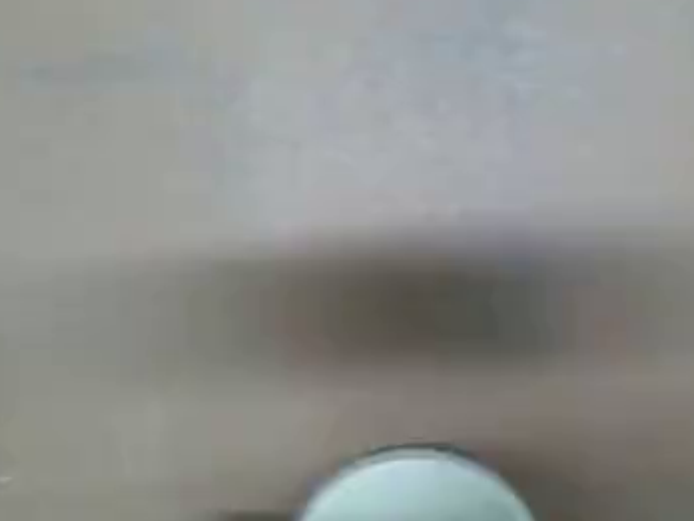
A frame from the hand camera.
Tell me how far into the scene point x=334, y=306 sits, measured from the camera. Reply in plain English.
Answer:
18.0 centimetres.
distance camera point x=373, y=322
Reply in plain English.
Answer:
Depth: 17.9 centimetres.
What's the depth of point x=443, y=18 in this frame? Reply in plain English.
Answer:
Estimated at 17.3 centimetres.
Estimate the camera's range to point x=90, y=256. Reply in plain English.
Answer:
It's roughly 18.6 centimetres from the lens.
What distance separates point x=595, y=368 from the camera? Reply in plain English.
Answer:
It's roughly 17.4 centimetres from the lens.
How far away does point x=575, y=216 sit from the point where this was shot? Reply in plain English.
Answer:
It's 17.2 centimetres away.
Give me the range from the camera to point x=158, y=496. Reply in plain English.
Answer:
Around 18.8 centimetres.
